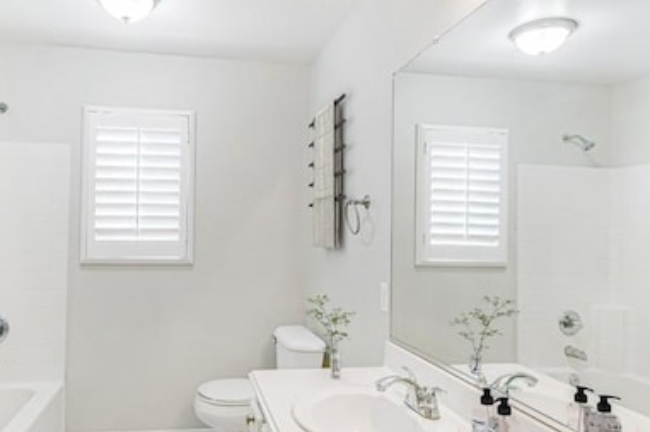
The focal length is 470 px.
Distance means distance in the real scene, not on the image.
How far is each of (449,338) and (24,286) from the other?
245 centimetres

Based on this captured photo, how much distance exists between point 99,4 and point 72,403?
234cm

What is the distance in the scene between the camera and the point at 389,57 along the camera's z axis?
6.61 feet

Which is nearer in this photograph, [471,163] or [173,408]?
[471,163]

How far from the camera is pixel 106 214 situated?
9.25ft

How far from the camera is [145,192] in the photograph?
9.53 feet

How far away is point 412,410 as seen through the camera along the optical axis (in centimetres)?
147

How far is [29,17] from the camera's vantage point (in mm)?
2376

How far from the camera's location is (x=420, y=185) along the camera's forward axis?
69.5 inches

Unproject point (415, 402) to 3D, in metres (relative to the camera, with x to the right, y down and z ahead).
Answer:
(0.26, 0.57, 1.46)

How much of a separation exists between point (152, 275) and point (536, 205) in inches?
92.4

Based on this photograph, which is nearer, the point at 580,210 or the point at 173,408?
the point at 580,210

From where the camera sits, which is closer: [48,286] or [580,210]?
[580,210]

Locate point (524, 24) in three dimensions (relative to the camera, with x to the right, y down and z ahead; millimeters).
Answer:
(512, -503, 1342)

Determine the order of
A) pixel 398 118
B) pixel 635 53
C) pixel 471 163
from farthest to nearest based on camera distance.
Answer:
1. pixel 398 118
2. pixel 471 163
3. pixel 635 53

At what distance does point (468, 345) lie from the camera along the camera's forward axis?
1509mm

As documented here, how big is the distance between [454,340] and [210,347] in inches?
74.5

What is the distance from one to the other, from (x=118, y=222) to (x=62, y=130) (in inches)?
26.6

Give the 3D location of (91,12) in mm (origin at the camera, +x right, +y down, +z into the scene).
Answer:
(-1258, -1087, 2374)

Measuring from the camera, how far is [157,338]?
9.49 ft

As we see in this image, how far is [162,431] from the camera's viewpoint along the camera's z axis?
2.88 metres

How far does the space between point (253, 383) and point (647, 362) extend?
3.79 ft

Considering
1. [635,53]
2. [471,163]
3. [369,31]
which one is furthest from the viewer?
[369,31]
